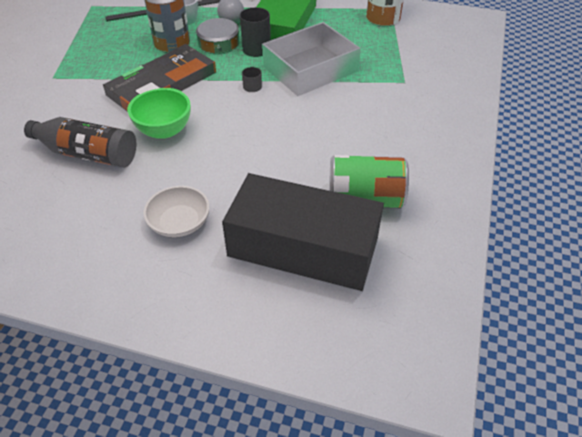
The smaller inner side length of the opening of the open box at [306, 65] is 109 millimeters.
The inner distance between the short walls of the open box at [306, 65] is 135 millimeters.
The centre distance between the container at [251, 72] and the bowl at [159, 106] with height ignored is 191 millimeters.
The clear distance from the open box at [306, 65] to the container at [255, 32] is 32 millimeters.
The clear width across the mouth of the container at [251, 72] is 35 millimeters.
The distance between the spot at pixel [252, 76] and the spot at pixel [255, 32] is 93 millimeters.
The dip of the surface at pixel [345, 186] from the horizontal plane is 58 deg.
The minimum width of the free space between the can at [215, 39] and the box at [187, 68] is 28 millimeters.
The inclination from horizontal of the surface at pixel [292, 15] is 0 deg.
